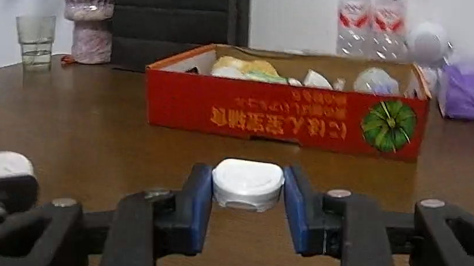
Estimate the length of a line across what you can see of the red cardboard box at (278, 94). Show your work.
Actual size ≈ 32.1 cm
Edges: (145, 77), (427, 115)
Size in pixels = √((427 − 145)² + (115 − 77)²) = 285 px
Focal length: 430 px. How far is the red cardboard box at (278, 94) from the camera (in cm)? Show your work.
Depth = focal length × actual size / size in pixels = 430 × 32.1 / 285 = 48.4 cm
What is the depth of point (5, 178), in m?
0.175
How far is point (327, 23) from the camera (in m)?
0.816
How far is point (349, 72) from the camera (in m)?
0.649
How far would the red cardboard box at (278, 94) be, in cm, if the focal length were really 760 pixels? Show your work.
Depth = focal length × actual size / size in pixels = 760 × 32.1 / 285 = 85.6 cm
